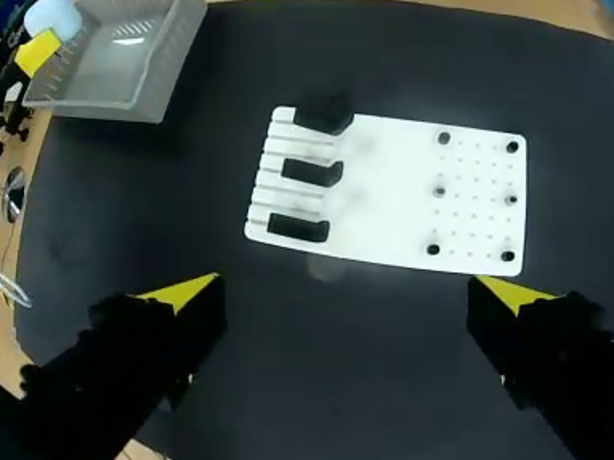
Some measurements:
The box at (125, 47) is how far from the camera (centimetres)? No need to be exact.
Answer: 48 centimetres
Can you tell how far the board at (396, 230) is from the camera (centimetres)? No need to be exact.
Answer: 33 centimetres
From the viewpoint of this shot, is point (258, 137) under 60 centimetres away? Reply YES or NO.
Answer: YES
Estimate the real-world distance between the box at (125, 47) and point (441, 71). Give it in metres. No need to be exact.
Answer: 0.53 metres
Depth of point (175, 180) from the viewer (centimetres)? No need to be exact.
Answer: 40 centimetres
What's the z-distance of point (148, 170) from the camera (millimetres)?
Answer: 417 millimetres
